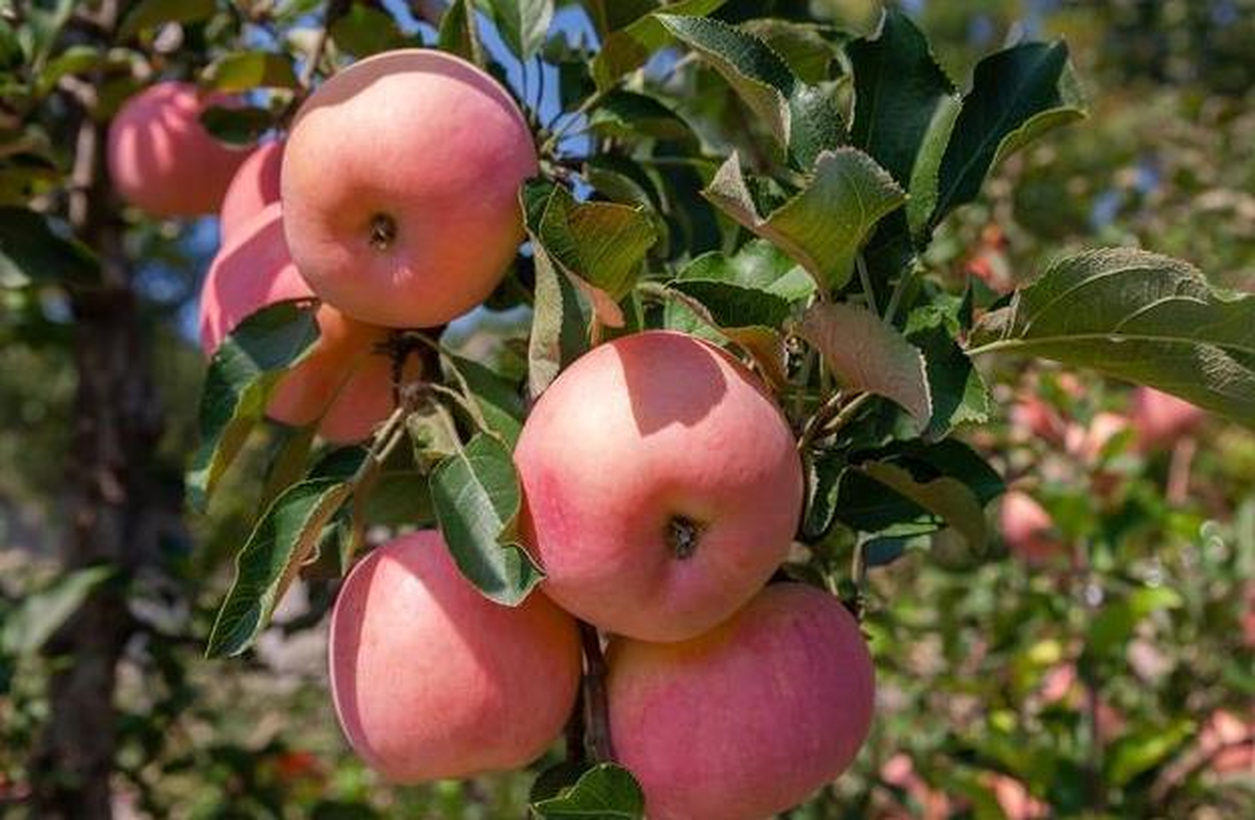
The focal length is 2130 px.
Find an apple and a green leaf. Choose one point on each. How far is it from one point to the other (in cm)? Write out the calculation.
Apple: pixel (656, 485), depth ≈ 52.8 cm
Green leaf: pixel (246, 386), depth ≈ 61.5 cm
Difference across the image ≈ 12.0 cm
Depth difference = 61.5 − 52.8 = 8.7 cm
Distance = √(difference across the image² + depth difference²) = √(12.0² + 8.7²) = 14.8 cm
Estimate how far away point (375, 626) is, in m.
0.568
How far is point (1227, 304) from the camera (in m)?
0.534
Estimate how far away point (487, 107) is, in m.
0.591
